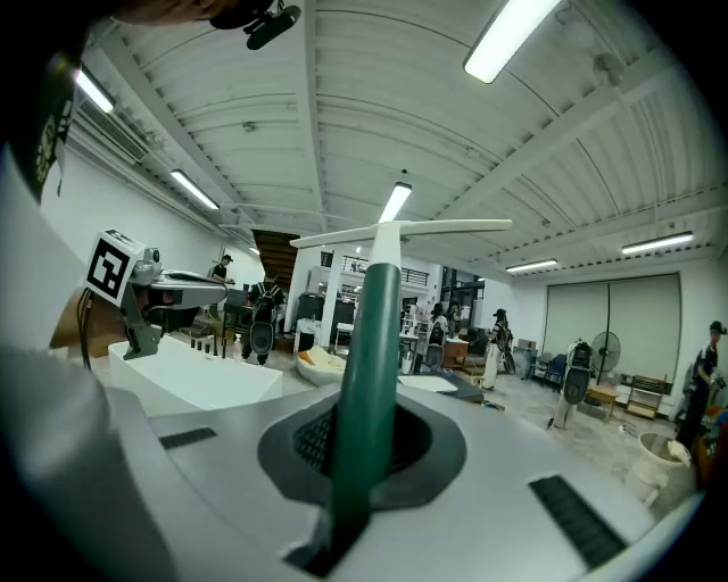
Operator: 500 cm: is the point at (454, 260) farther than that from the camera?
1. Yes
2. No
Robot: 2
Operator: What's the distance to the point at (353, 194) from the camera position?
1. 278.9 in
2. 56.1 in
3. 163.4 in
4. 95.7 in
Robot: 4
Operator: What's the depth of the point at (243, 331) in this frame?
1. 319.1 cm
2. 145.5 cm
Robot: 1
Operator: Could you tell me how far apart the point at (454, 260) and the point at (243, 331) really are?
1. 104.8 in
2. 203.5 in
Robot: 2
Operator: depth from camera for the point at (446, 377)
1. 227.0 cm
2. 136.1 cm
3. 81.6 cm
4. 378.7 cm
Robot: 2
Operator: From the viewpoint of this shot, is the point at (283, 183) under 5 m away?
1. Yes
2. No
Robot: 1
